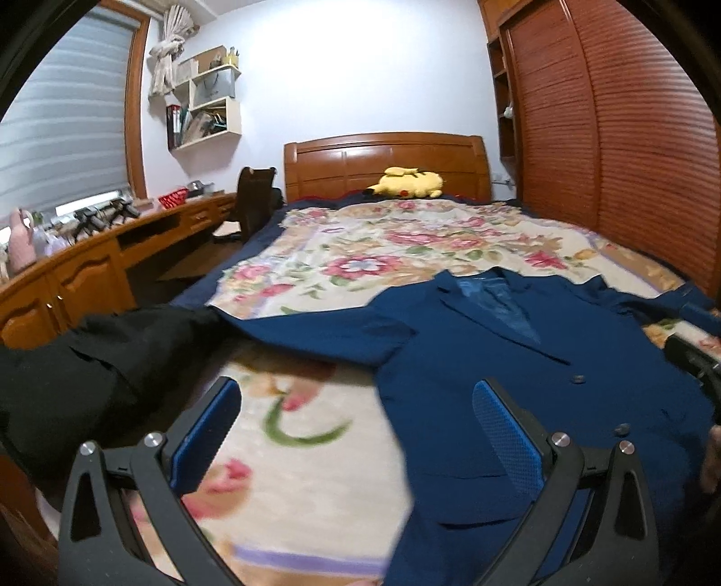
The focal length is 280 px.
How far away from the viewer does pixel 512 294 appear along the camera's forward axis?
0.492 meters

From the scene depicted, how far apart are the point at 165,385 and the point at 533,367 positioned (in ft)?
1.457

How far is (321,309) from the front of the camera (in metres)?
0.508

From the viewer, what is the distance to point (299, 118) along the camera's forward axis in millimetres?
1666

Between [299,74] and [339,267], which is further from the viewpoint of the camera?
[299,74]

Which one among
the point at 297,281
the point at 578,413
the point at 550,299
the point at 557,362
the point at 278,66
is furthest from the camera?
the point at 278,66

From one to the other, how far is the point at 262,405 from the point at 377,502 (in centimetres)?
18.0

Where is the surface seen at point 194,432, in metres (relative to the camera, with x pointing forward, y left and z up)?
(0.068, 0.051, -0.041)

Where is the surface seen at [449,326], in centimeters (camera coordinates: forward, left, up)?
(40.6, -13.8, -4.1)

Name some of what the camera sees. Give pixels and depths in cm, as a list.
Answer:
- floral bedspread (307, 451): 23.7 cm
- navy blazer (518, 361): 31.0 cm

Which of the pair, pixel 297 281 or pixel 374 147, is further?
pixel 374 147

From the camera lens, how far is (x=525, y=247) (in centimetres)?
77.1

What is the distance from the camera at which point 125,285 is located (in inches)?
32.03

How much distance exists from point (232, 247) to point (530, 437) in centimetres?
150.3

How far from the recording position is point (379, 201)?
5.177 ft

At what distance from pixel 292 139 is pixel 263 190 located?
0.694 m

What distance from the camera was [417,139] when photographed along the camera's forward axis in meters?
1.686

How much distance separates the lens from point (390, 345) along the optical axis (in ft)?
1.125
